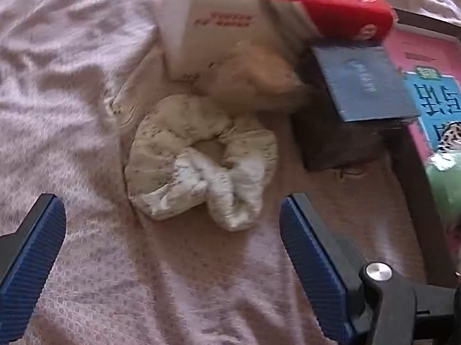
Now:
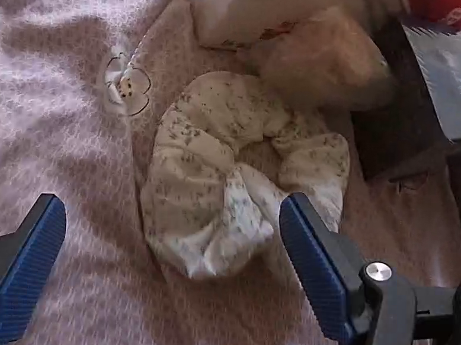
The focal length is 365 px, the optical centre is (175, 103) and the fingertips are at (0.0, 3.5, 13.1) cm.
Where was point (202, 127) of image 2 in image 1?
[164, 128]
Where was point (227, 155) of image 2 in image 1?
[180, 143]
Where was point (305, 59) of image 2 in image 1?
[230, 80]
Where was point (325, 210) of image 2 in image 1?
[247, 177]
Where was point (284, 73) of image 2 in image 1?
[220, 91]
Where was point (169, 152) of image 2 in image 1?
[141, 142]
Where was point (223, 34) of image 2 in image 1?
[181, 70]
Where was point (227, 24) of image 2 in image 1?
[182, 63]
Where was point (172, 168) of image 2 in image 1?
[142, 151]
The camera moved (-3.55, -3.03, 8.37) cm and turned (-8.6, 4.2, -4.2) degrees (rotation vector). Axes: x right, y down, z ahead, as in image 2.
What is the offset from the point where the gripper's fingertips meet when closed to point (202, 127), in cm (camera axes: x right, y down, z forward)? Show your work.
Match in image 1: (164, 128)
Lens distortion: small
Without the rotation = (164, 128) rotated by (8.6, -4.2, 4.2) degrees = (137, 71)
Disparity in x = 137 - 202 = -65 px
Pixels from centre = 137 - 175 = -38 px
Depth = (focal length × move right - pixels from centre × move ahead) / disparity = (365 × (-3.55) - (-38) × 8.37) / (-65) = (-1295.75 - (-318.06)) / (-65) = -977.69 / (-65) = 15.0 cm
Right of the camera = (x - centre x) × depth / focal length = (202 - 175) × 15.0 / 365 = 1.1 cm
Down from the camera = (y - centre y) × depth / focal length = (127 - 103) × 15.0 / 365 = 1.0 cm
Offset = (right, down, depth) - fingertips = (1.1, 1.0, 15.0) - (0.0, 3.5, 13.1) = (1.1, -2.5, 1.9) cm
Between the fingers? no
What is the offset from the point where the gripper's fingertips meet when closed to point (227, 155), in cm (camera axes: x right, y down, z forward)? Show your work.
Match in image 1: (180, 143)
Lens distortion: small
Without the rotation = (180, 143) rotated by (8.6, -4.2, 4.2) degrees = (152, 87)
Disparity in x = 152 - 227 = -75 px
Pixels from centre = 152 - 175 = -23 px
Depth = (focal length × move right - pixels from centre × move ahead) / disparity = (365 × (-3.55) - (-23) × 8.37) / (-75) = (-1295.75 - (-192.51)) / (-75) = -1103.24 / (-75) = 14.7 cm
Right of the camera = (x - centre x) × depth / focal length = (227 - 175) × 14.7 / 365 = 2.1 cm
Down from the camera = (y - centre y) × depth / focal length = (155 - 103) × 14.7 / 365 = 2.1 cm
Offset = (right, down, depth) - fingertips = (2.1, 2.1, 14.7) - (0.0, 3.5, 13.1) = (2.1, -1.4, 1.6) cm
Between the fingers? no
